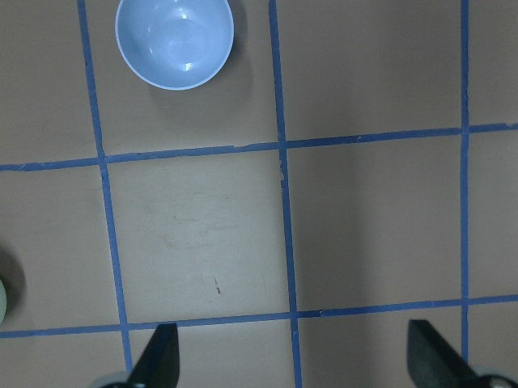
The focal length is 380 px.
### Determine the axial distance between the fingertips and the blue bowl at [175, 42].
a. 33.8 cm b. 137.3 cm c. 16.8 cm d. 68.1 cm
a

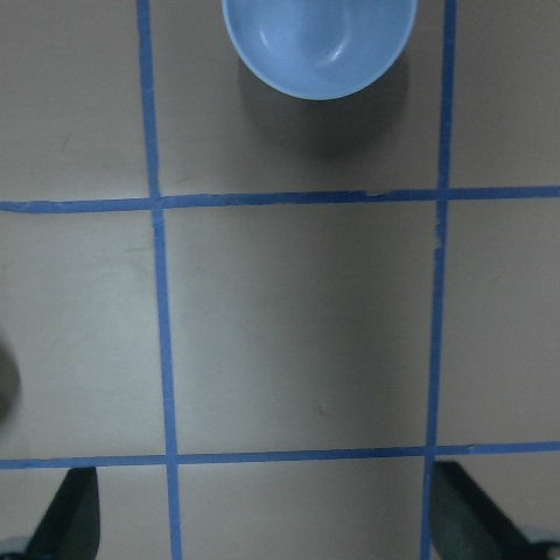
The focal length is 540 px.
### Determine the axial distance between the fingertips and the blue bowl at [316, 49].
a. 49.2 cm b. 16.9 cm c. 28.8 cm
c

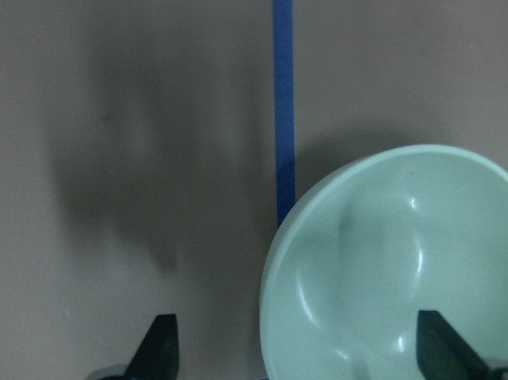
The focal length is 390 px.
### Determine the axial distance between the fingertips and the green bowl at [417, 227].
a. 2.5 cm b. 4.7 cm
b

